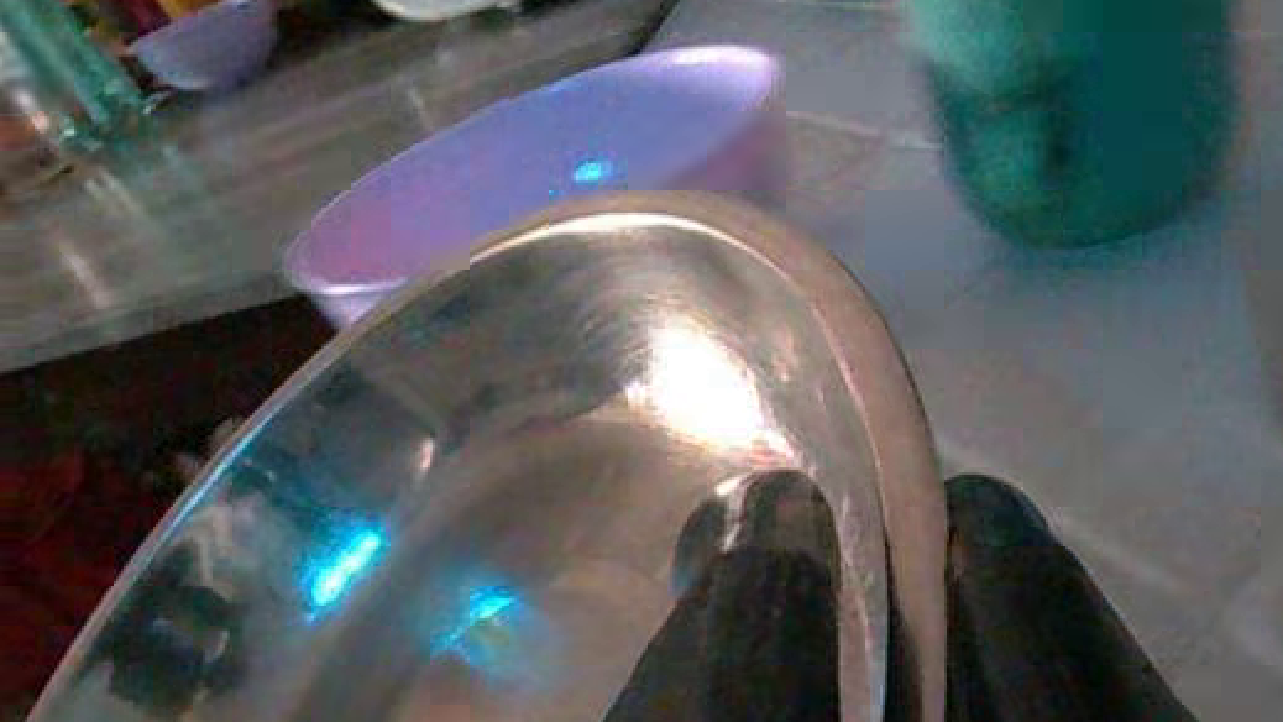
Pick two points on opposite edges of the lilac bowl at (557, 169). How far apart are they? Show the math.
Real size: about 14.4 cm
Edge pixels: (286, 252), (776, 103)
Size in the image = sqrt((776 - 286)^2 + (252 - 103)^2) = 512 px
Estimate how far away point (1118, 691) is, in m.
0.07
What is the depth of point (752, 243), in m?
0.12
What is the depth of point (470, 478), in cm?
18.0
